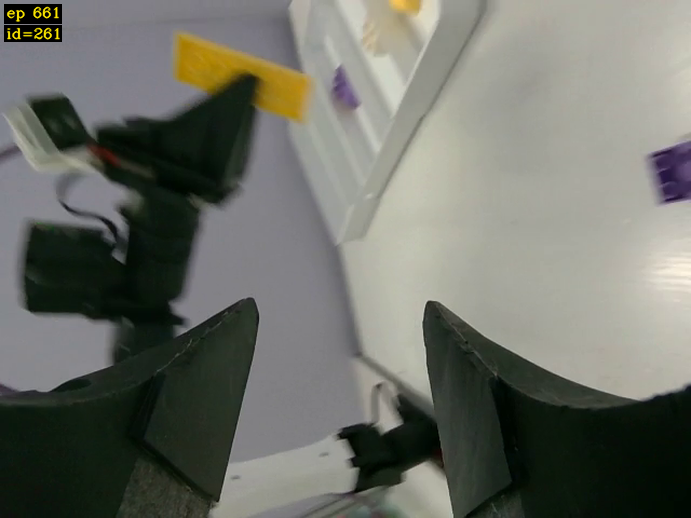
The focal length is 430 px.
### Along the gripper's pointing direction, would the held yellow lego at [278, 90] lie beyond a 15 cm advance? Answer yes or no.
Yes.

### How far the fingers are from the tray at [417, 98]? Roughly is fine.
34 cm.

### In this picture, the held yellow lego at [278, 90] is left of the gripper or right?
Left.

